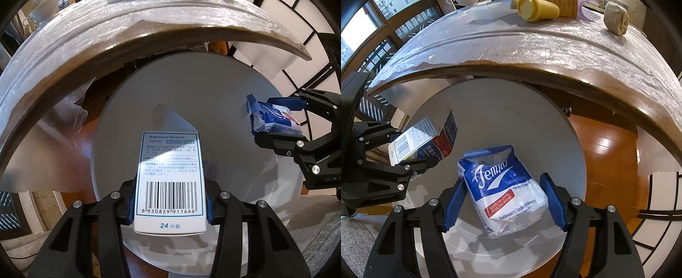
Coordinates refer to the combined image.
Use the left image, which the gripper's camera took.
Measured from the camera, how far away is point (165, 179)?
7.9 cm

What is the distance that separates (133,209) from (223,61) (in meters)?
0.179

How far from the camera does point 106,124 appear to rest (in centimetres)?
11.5

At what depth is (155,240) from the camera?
0.362 ft

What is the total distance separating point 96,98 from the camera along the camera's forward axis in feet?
2.726

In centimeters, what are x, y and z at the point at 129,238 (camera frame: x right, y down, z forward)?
(-3.9, 9.6, 9.7)

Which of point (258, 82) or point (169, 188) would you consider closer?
point (169, 188)

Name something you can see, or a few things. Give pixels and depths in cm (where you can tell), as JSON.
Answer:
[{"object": "packet", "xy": [275, 119], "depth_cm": 8.6}, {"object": "white medicine box", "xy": [169, 181], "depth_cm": 7.8}, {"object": "open white trash bin", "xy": [213, 90]}]

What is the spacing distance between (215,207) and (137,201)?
4.6 cm

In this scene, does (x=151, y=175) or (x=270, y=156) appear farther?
(x=270, y=156)

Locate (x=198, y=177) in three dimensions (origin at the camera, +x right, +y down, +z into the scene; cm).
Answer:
(1.9, 2.4, 8.0)

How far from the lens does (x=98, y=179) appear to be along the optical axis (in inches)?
4.18

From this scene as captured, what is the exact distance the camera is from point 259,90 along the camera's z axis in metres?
0.144

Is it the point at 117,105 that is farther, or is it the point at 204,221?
the point at 117,105

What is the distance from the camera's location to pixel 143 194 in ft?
0.241

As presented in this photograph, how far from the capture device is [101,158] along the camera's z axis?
0.112m

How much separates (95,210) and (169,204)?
1.81 inches
